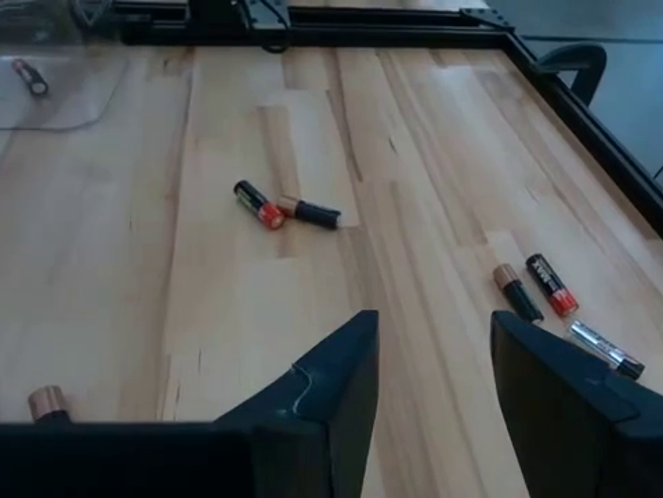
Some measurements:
Input: How far do I shift left or right to line up with the red battery at (555, 291), in millimetres?
Output: 104 mm to the right
Input: What's the remaining forward stroke to the red battery at (555, 291), in millimetres?
Output: ~185 mm
